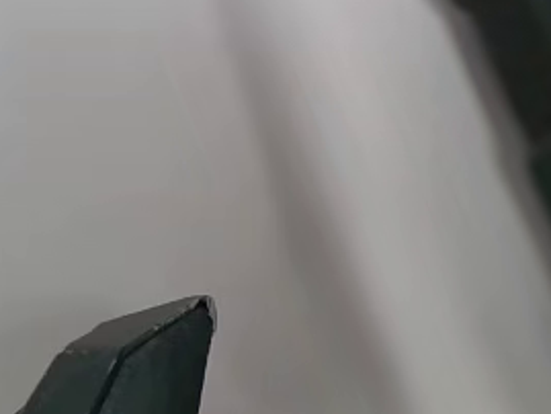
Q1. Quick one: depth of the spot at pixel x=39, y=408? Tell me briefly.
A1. It's roughly 2.8 in from the lens.

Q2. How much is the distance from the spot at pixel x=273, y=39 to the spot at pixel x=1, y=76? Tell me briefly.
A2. approx 1.5 in

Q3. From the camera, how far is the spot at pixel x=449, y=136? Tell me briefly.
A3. Estimated at 5.1 in.

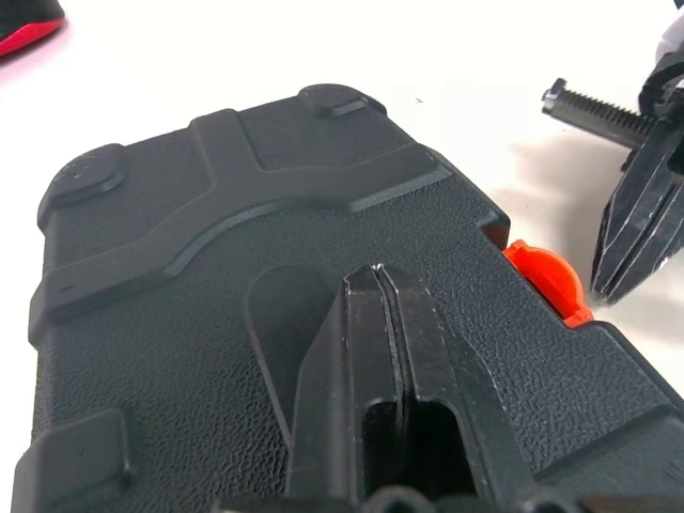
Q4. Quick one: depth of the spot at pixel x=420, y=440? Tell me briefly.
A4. It's roughly 2.4 in from the lens.

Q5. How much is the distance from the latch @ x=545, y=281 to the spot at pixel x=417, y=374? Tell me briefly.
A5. approx 2.5 in

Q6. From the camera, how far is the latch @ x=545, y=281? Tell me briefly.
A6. Estimated at 4.3 in.

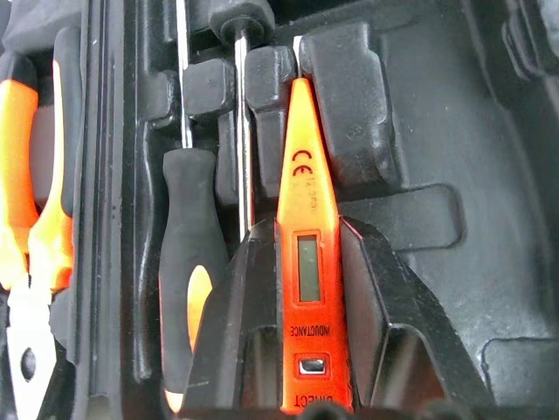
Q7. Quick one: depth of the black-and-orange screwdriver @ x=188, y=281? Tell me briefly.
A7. It's roughly 4.1 in from the lens.

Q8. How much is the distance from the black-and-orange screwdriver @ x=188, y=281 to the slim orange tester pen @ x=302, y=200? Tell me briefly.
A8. approx 1.7 in

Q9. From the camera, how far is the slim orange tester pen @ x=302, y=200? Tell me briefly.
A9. Estimated at 3.7 in.

